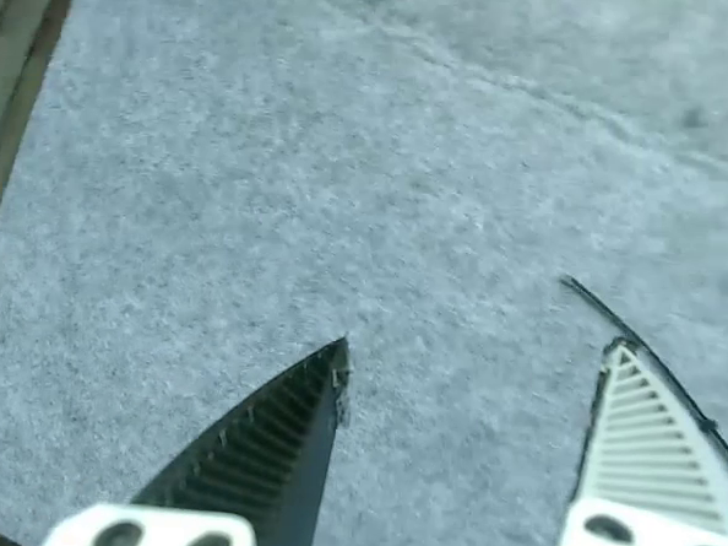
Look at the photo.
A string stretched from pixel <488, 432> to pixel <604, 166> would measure 11.1 cm.
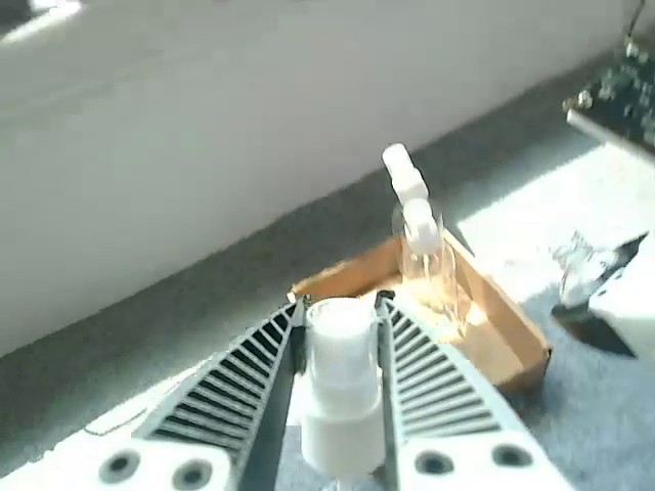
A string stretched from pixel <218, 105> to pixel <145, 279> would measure 21.0 cm.
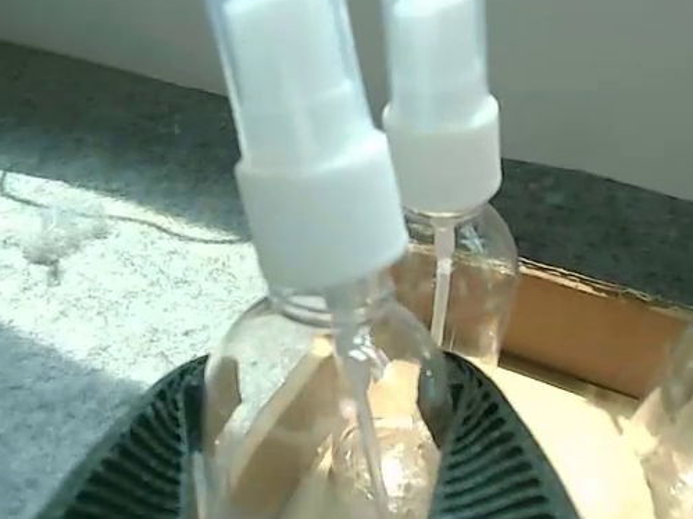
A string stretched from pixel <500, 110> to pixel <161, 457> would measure 28.1 cm.
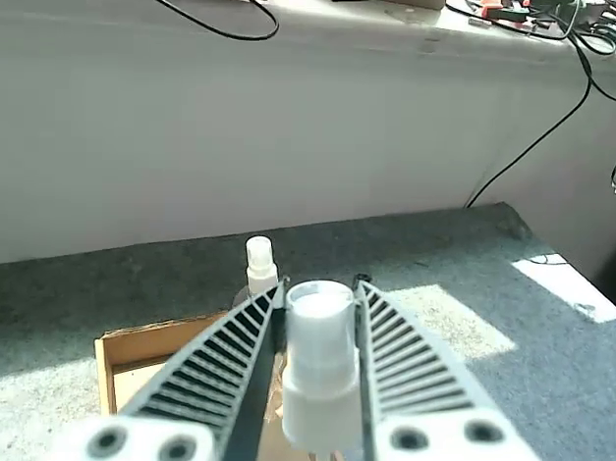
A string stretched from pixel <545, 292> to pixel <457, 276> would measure 12.2 cm.
